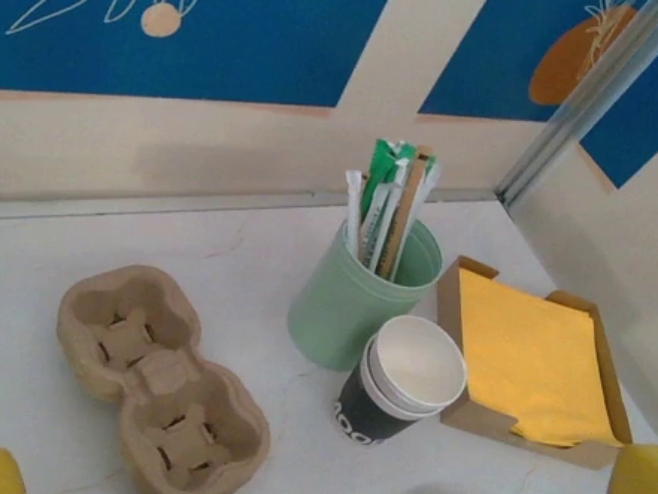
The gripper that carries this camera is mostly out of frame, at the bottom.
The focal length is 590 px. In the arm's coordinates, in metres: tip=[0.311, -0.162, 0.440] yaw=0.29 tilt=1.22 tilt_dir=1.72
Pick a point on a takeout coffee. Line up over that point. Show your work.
Takeout coffee: pixel (406, 381)
Going straight down, the gripper lands: below the picture
Error right in the picture ≈ 0.193 m
Error up in the picture ≈ 0.217 m
Picture right, in the arm's axes = (cos(yaw), sin(yaw)) = (cos(0.29), sin(0.29)) = (0.958, 0.286)
Picture up, in the arm's axes = (-sin(yaw), cos(yaw)) = (-0.286, 0.958)
Move = error right × picture right + error up × picture up = 0.193 × (0.958, 0.286) + 0.217 × (-0.286, 0.958) = (0.123, 0.263) m
Goal = tip + move = (0.311, -0.162) + (0.123, 0.263) = (0.434, 0.101) m
Distance to move = √(0.123² + 0.263²) = 0.290 m
Already lined up (within 0.02 m)? 0.290 ≥ 0.02, so no
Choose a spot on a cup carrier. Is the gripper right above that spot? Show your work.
Cup carrier: pixel (163, 387)
Going straight down, the gripper lands: below the picture
Error right in the picture ≈ 0.002 m
Error up in the picture ≈ 0.203 m
Picture right, in the arm's axes = (cos(yaw), sin(yaw)) = (cos(0.29), sin(0.29)) = (0.958, 0.286)
Picture up, in the arm's axes = (-sin(yaw), cos(yaw)) = (-0.286, 0.958)
Move = error right × picture right + error up × picture up = 0.002 × (0.958, 0.286) + 0.203 × (-0.286, 0.958) = (-0.056, 0.195) m
Goal = tip + move = (0.311, -0.162) + (-0.056, 0.195) = (0.255, 0.033) m
Distance to move = √((-0.056)² + 0.195²) = 0.203 m
Lined up (within 0.02 m)? 0.203 ≥ 0.02, so no
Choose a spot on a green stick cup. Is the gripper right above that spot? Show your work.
Green stick cup: pixel (358, 297)
Going straight down, the gripper lands: below the picture
Error right in the picture ≈ 0.157 m
Error up in the picture ≈ 0.300 m
Picture right, in the arm's axes = (cos(yaw), sin(yaw)) = (cos(0.29), sin(0.29)) = (0.958, 0.286)
Picture up, in the arm's axes = (-sin(yaw), cos(yaw)) = (-0.286, 0.958)
Move = error right × picture right + error up × picture up = 0.157 × (0.958, 0.286) + 0.300 × (-0.286, 0.958) = (0.065, 0.332) m
Goal = tip + move = (0.311, -0.162) + (0.065, 0.332) = (0.376, 0.170) m
Distance to move = √(0.065² + 0.332²) = 0.338 m
Lined up (within 0.02 m)? 0.338 ≥ 0.02, so no
